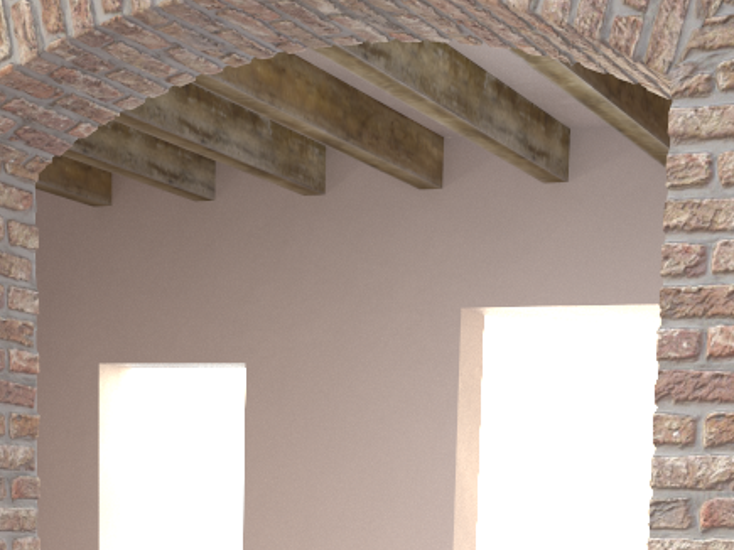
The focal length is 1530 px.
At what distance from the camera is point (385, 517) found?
6.39 metres

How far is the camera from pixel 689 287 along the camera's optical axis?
2919 mm

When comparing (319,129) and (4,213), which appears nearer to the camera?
(4,213)

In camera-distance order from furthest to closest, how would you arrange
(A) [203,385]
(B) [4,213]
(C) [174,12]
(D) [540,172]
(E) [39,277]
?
(A) [203,385], (E) [39,277], (D) [540,172], (B) [4,213], (C) [174,12]

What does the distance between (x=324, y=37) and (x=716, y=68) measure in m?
1.09

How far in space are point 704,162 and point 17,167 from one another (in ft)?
6.16

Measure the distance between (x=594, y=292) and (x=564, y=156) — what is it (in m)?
0.52

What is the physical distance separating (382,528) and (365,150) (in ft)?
5.01

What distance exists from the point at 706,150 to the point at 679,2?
0.27 metres

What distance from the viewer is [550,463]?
9.18 meters

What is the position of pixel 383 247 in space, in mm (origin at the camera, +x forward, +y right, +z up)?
(6565, 72, 102)

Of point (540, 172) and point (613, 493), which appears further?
point (613, 493)

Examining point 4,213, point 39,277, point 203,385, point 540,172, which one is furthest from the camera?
point 203,385

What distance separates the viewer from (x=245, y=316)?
683 cm

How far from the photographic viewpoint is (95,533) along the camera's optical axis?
7064mm

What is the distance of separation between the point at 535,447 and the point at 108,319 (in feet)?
10.1

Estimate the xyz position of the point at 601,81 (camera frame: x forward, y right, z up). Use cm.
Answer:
(498, 72, 56)

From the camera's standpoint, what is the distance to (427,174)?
636cm

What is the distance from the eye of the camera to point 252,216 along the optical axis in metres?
6.88

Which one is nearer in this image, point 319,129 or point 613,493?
point 319,129

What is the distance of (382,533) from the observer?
6.39 metres

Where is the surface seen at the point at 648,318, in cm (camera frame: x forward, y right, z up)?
(639, 115, -16)

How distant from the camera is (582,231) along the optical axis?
617cm
